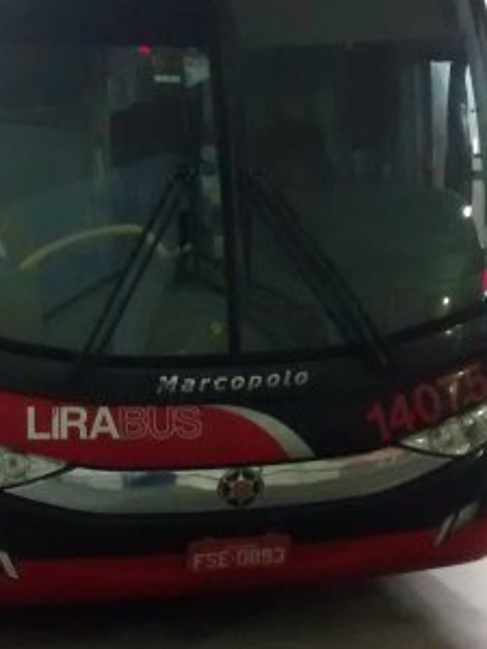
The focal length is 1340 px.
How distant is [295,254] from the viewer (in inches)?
196

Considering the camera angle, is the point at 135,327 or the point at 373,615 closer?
the point at 135,327

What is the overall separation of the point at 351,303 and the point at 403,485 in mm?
709

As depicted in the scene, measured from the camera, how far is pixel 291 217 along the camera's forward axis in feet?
16.4

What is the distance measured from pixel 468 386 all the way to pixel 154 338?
1.25 metres

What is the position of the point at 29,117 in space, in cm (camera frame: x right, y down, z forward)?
(-79, -77, 497)

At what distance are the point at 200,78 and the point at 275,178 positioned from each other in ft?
1.52

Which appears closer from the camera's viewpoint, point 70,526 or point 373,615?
point 70,526

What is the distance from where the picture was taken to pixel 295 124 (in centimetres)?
509

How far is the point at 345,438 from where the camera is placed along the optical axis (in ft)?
16.1

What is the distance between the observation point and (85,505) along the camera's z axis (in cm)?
477

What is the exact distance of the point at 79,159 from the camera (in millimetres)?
4971

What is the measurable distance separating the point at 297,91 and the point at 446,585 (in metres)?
2.40

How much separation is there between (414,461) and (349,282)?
0.72m

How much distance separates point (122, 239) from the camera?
16.1 ft

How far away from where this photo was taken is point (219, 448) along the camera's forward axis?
4799 mm

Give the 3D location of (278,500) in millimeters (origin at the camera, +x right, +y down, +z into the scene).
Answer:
(125, 641, 4871)

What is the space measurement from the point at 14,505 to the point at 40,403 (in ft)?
1.26

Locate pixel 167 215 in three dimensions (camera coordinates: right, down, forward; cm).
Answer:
(-28, -40, 494)

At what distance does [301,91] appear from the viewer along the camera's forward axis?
5117mm
